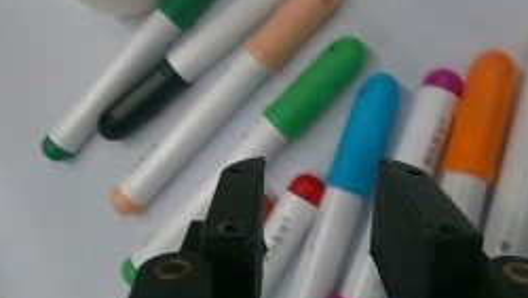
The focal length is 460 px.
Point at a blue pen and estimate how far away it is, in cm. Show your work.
Location: (372, 115)
Edges: (307, 240), (345, 253)
Size in the image = √((345 − 307)² + (253 − 240)²) = 40 px
True size ≈ 1.4 cm
Depth = focal length × true size / size in the image = 460 × 1.4 / 40 = 16.1 cm
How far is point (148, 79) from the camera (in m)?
0.207
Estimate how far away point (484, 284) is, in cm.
6.9
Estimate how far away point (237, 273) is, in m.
0.074
